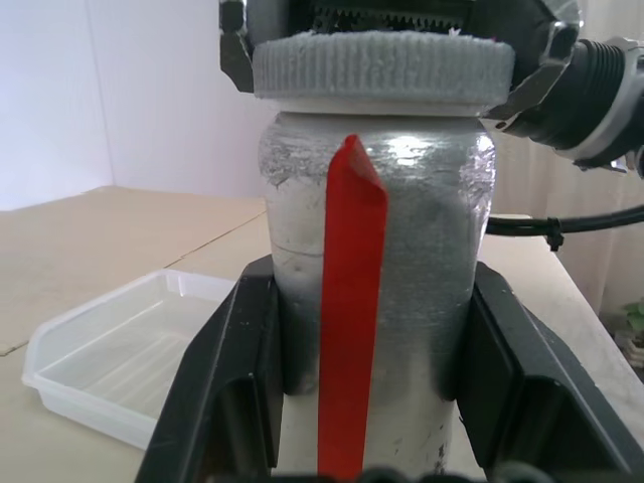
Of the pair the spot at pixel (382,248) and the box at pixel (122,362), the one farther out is the box at pixel (122,362).
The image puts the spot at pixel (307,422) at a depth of 8.3 cm.
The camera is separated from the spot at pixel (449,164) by 6.2 cm.
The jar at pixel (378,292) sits 6.3 cm from the camera.
